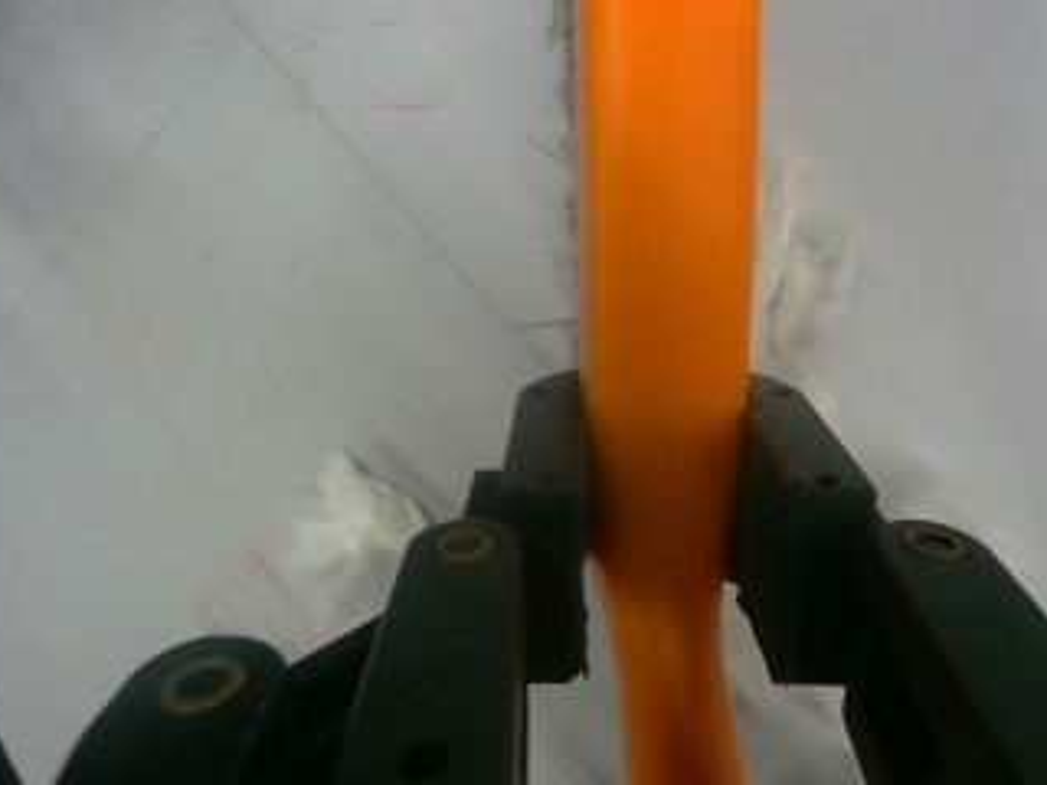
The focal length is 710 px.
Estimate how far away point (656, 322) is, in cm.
8.9
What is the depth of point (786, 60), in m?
0.150
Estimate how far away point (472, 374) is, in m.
0.170
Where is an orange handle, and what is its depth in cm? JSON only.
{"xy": [665, 50], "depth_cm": 8.3}
